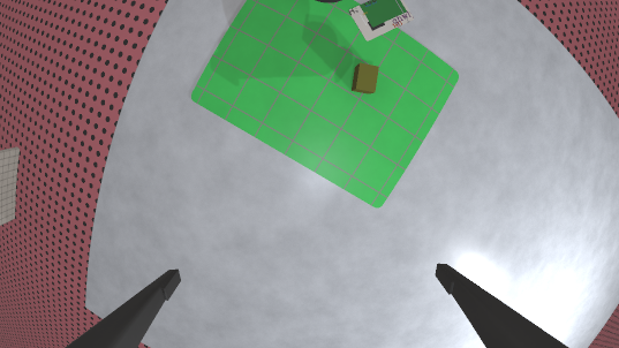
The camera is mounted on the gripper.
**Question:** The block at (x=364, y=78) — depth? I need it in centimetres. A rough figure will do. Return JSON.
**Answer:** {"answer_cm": 36}

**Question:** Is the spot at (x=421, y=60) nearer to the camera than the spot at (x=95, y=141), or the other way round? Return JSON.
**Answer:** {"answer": "spot at (x=421, y=60)"}

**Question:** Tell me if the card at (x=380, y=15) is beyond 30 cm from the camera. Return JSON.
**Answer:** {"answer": true}

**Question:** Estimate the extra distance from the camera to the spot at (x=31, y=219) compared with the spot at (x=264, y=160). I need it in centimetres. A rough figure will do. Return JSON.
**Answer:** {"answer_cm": 73}

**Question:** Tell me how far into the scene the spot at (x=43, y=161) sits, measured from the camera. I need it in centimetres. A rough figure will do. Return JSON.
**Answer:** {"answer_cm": 108}

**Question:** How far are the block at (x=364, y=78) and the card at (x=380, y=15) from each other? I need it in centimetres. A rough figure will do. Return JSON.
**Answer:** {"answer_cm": 11}

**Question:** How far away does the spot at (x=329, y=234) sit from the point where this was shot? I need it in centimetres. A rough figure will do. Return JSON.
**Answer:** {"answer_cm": 45}

